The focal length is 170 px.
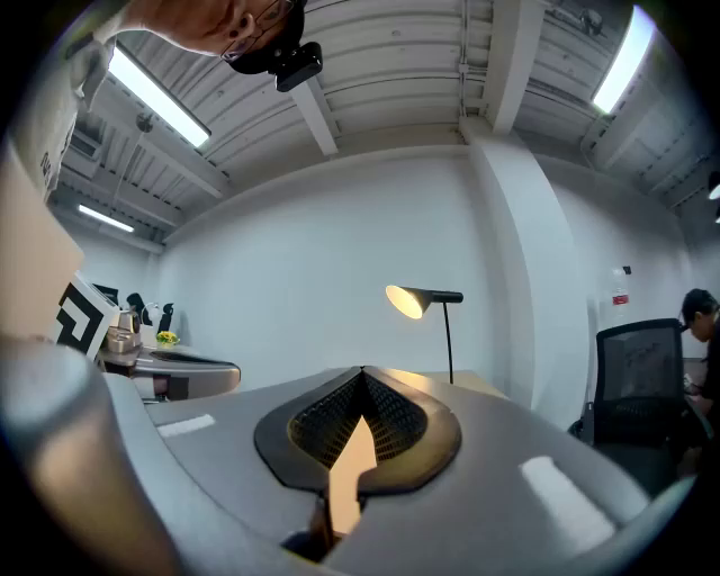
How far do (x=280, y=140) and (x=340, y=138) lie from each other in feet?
2.459

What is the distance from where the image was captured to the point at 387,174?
4.669 ft

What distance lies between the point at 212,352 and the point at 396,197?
8.916 feet

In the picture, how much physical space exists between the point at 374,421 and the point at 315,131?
6.716 ft

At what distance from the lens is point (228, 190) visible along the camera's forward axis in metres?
2.067

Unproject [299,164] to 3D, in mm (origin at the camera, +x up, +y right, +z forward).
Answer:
(1426, -721, 1695)

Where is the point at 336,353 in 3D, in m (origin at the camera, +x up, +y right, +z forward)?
(-0.513, -0.180, 1.214)

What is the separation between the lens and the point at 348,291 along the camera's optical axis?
50.65 inches

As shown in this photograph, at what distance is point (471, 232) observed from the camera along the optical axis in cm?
112.3

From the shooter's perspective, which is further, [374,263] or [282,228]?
[282,228]

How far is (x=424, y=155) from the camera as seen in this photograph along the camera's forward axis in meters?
1.368

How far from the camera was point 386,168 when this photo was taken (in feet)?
4.733

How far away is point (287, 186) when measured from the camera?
5.719ft

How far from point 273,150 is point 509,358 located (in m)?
3.198

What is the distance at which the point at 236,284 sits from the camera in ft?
5.492

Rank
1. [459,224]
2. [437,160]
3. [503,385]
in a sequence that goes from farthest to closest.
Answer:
[437,160] → [459,224] → [503,385]

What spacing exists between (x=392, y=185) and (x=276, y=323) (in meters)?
1.630

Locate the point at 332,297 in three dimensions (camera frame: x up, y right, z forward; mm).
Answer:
(-95, -223, 1313)

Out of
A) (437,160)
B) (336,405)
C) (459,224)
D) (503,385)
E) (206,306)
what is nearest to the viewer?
(336,405)

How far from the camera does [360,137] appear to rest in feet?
5.044

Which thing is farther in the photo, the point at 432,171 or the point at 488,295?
the point at 432,171

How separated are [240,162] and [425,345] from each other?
10.238 ft
